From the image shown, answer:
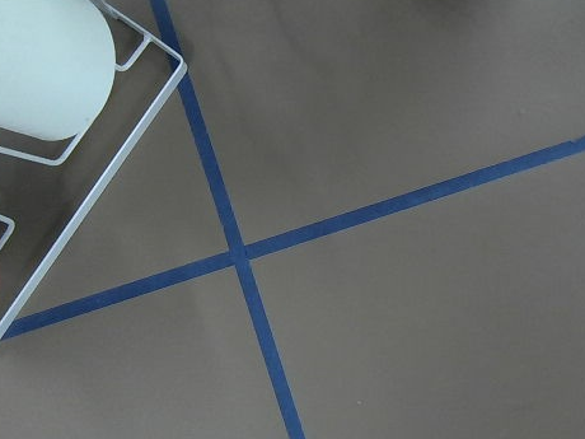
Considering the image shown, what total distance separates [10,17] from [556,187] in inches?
12.98

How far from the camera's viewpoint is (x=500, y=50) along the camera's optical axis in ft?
1.300

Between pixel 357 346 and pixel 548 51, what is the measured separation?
23.7cm

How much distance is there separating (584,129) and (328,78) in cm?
17.6

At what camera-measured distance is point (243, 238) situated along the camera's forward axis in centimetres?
39.6

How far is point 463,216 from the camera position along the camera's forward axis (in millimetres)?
391

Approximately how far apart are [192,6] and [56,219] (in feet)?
0.550

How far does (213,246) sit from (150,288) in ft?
0.162

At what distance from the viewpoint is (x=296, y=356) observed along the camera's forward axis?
39.0 centimetres

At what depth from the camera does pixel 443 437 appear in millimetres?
383

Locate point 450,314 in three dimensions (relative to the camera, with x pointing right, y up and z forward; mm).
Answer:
(106, -64, 388)

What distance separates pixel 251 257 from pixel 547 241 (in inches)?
7.82

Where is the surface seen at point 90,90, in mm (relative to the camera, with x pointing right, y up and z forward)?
(-99, 63, 300)

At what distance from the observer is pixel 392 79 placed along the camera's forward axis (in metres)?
0.398

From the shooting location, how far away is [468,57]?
1.301 feet

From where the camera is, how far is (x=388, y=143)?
1.298ft

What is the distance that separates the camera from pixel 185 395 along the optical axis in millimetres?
391

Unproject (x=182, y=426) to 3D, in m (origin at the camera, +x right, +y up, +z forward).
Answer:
(-0.072, -0.136, 0.390)
